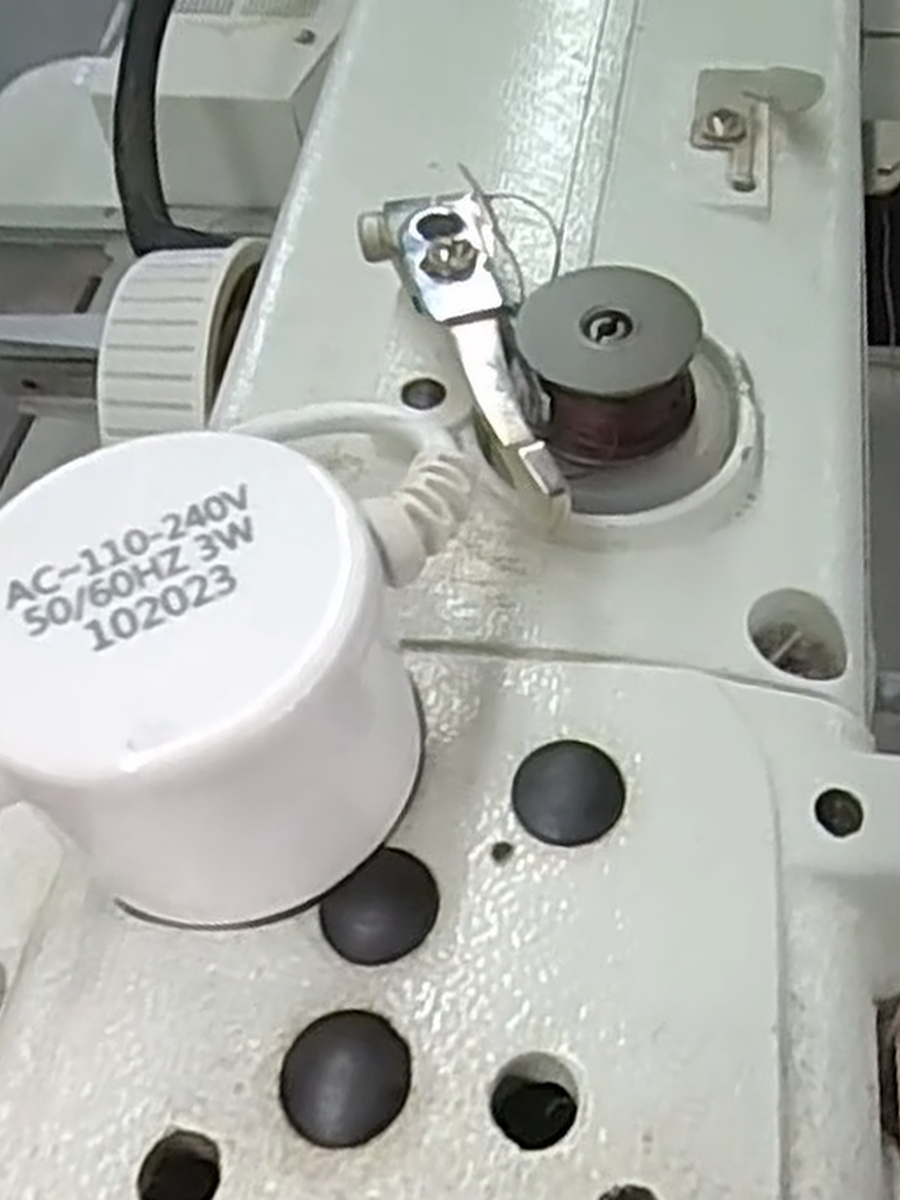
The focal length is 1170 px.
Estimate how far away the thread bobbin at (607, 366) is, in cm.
15.1
